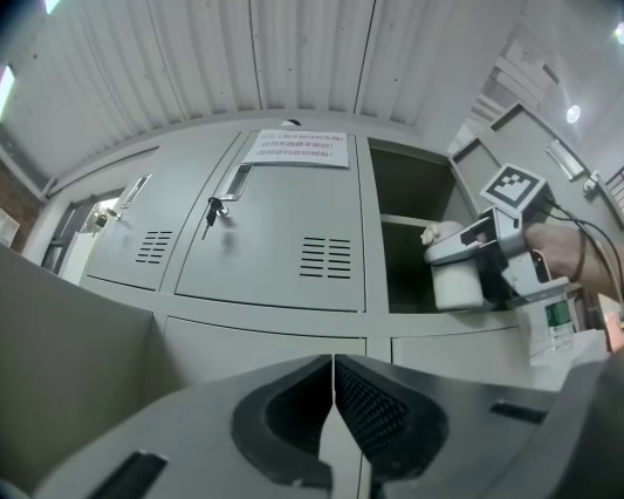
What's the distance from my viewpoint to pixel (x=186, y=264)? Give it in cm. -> 23.4
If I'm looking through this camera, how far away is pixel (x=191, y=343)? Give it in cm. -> 17.9
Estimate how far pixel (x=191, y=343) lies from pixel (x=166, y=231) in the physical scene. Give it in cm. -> 19.8
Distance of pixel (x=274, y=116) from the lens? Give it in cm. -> 115.1
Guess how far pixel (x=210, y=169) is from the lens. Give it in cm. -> 33.7
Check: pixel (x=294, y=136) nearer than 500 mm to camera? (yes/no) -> yes
